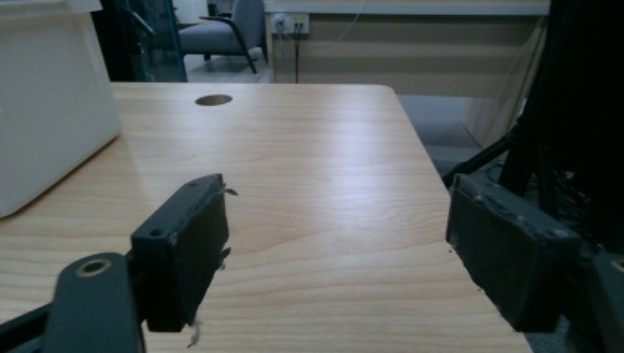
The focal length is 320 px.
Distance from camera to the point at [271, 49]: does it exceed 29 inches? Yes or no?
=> Yes
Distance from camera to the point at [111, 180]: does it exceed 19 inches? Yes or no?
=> No
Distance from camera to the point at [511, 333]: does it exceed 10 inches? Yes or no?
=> No
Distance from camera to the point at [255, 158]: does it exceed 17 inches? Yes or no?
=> No
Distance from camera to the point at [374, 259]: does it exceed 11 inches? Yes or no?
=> No
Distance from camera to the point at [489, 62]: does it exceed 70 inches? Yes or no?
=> No
